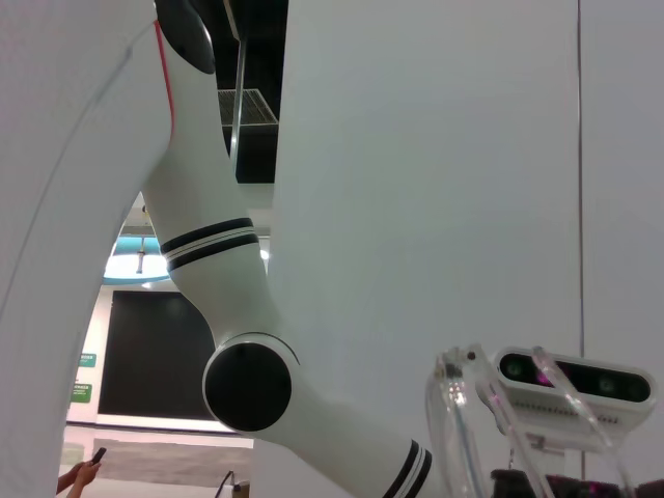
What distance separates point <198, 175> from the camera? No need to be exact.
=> Looks like 41 cm.
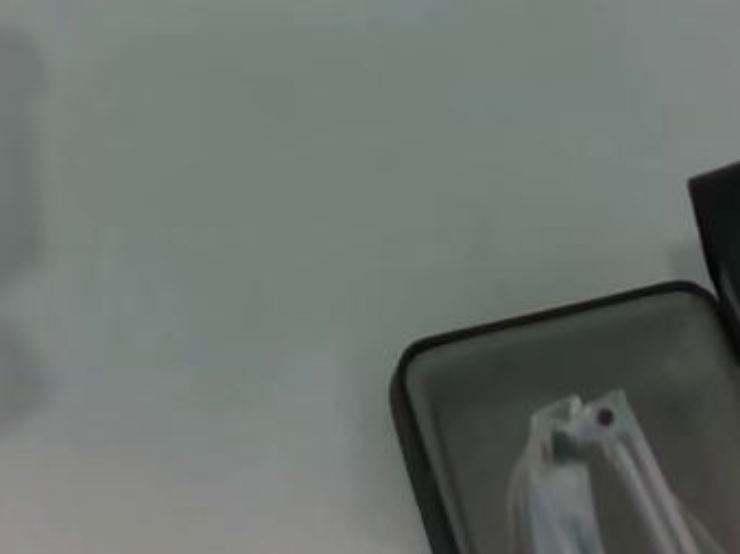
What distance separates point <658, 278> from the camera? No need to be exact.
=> Looks like 28 cm.
